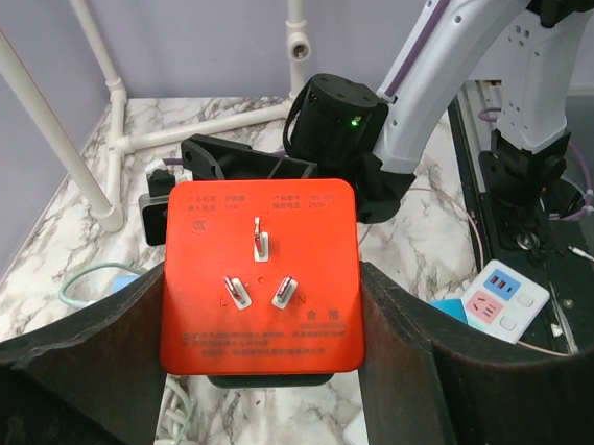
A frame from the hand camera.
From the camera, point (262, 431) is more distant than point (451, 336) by 381 millimeters.
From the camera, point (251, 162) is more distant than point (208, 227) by 146 millimeters.
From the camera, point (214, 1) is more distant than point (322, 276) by 622 millimeters.
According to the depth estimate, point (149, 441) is 113 millimeters from the camera.
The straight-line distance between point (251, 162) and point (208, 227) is 152 millimeters.
